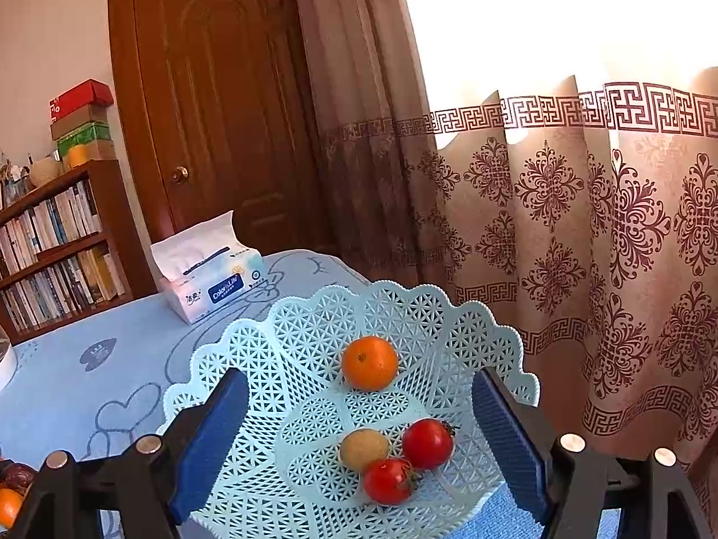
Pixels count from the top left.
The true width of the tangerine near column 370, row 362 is 4.0 cm.
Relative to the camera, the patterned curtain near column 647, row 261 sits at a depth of 27.5 cm.
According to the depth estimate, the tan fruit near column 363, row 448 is 17.7 cm from the camera.
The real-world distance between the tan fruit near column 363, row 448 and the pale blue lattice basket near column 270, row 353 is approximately 11.9 cm.
